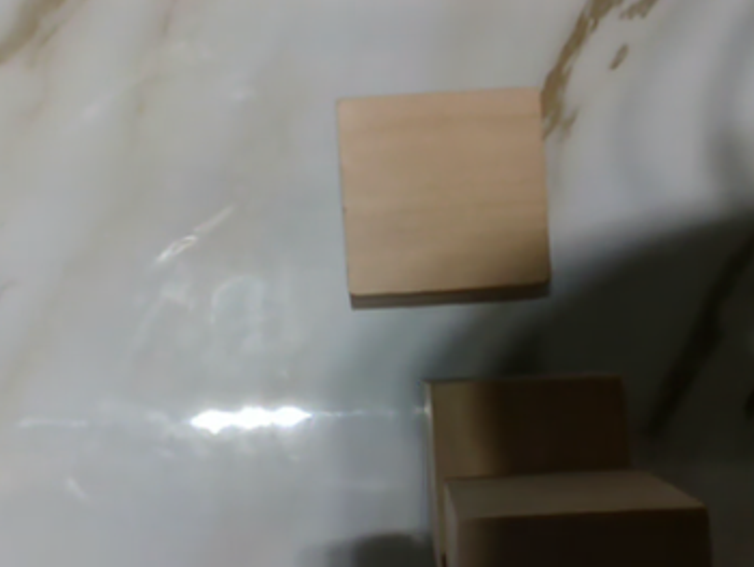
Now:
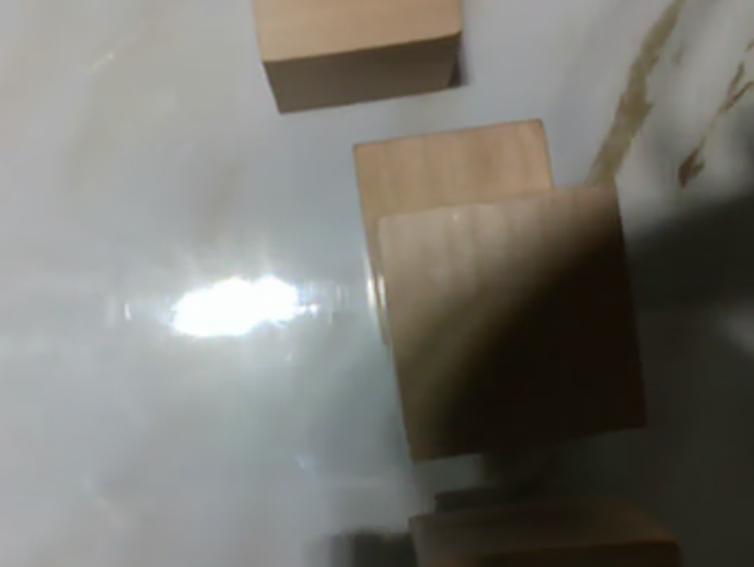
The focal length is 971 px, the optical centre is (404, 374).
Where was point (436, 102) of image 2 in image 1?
[515, 309]
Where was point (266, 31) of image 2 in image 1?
[354, 265]
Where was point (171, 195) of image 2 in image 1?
[234, 381]
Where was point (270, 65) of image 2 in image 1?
[356, 296]
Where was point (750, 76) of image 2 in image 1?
out of view
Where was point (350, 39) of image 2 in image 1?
[439, 279]
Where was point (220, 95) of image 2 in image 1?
[294, 286]
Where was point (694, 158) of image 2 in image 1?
out of view
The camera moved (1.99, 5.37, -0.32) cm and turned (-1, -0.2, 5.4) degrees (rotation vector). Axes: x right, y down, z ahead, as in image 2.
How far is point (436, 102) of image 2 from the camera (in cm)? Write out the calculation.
Same point in image 1: (515, 309)
Lens distortion: small
Corrected for the turn = (515, 309) rotated by (1, 0.2, -5.4) degrees = (511, 282)
Parallax in y = 282 - 102 = 180 px
Pixels from centre = 282 - 374 = -92 px
Depth = (focal length * move down - pixels from centre * move ahead) / parallax = (971 * 5.37 - (-92) * (-0.32)) / 180 = (5214.27 - 29.44) / 180 = 5184.83 / 180 = 28.8 cm
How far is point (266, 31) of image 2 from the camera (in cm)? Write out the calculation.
Same point in image 1: (354, 265)
Lens distortion: small
Corrected for the turn = (354, 265) rotated by (1, 0.2, -5.4) degrees = (346, 253)
Parallax in y = 253 - 31 = 222 px
Pixels from centre = 253 - 374 = -121 px
Depth = (focal length * move down - pixels from centre * move ahead) / parallax = (971 * 5.37 - (-121) * (-0.32)) / 222 = (5214.27 - 38.72) / 222 = 5175.55 / 222 = 23.3 cm
